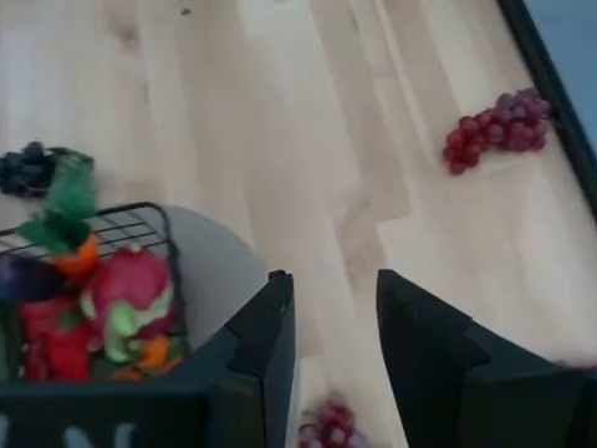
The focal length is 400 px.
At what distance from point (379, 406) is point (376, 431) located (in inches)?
0.97

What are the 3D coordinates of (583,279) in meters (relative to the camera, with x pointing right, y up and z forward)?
(0.315, -0.061, 0.446)

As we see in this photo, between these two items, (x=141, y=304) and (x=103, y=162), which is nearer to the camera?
(x=141, y=304)

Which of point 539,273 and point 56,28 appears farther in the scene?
point 56,28

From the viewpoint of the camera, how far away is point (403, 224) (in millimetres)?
467

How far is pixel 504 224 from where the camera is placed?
0.464 m

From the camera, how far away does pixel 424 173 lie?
48.1 centimetres

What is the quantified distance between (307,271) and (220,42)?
0.326 m

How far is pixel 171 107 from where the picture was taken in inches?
20.08

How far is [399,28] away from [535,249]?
0.326m

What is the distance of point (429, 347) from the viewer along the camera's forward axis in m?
0.071

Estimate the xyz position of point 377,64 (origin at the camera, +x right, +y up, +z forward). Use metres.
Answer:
(0.101, 0.206, 0.518)

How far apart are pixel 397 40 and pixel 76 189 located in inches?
16.86

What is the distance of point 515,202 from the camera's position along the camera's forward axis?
0.470 m

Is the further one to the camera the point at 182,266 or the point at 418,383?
the point at 182,266

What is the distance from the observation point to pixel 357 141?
0.493 metres

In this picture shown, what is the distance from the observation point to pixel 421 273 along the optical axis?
0.453 meters

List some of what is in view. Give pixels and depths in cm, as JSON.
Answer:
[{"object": "pink dragon fruit", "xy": [129, 289], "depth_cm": 35.7}]
